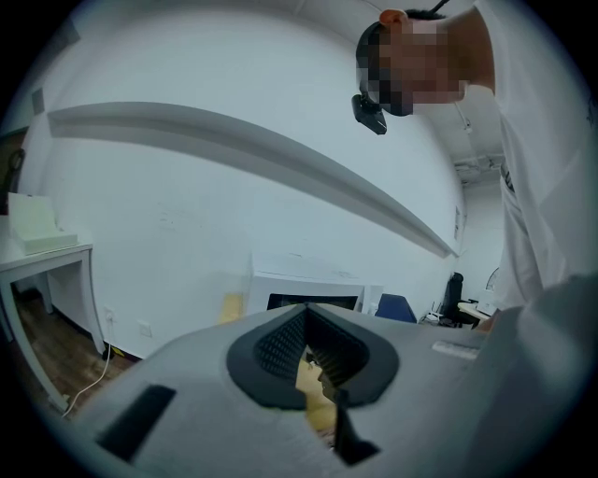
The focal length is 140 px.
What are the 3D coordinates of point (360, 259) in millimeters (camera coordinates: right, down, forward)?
(415, 160, 960)

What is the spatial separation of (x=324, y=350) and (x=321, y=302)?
0.281 m

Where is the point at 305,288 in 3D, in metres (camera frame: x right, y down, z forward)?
(0.006, 0.122, 0.322)

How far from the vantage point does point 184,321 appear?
545 mm

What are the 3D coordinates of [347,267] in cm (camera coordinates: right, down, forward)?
(30.3, 20.8, 91.7)

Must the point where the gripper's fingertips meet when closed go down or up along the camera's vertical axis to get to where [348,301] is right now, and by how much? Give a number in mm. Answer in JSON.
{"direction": "down", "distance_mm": 138}

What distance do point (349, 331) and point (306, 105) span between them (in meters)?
0.859

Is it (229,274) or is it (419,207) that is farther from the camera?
(419,207)

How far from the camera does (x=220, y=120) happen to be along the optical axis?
465mm

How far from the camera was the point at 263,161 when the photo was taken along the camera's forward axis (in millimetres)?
664

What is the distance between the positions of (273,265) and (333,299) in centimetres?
19.1

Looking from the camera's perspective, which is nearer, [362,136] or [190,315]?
[190,315]

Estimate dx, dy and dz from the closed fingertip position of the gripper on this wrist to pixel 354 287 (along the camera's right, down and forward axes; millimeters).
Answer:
(145, 94, 275)

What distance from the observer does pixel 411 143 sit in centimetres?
93.5

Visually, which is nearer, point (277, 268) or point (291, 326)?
point (291, 326)

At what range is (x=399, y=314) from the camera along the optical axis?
861 millimetres

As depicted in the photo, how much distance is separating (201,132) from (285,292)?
2.740 ft

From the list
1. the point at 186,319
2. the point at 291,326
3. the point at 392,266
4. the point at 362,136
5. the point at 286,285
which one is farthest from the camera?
the point at 392,266

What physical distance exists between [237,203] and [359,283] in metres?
0.617

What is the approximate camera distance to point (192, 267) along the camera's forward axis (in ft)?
1.857

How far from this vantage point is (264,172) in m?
0.672

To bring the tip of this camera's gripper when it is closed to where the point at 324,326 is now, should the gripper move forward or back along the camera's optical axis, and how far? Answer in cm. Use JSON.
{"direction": "back", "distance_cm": 2.4}

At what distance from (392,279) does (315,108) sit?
1442mm

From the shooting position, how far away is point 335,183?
837 millimetres

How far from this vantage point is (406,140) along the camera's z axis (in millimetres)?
904

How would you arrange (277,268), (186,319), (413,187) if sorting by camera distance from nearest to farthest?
(277,268) → (186,319) → (413,187)

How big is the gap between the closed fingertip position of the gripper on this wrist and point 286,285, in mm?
206
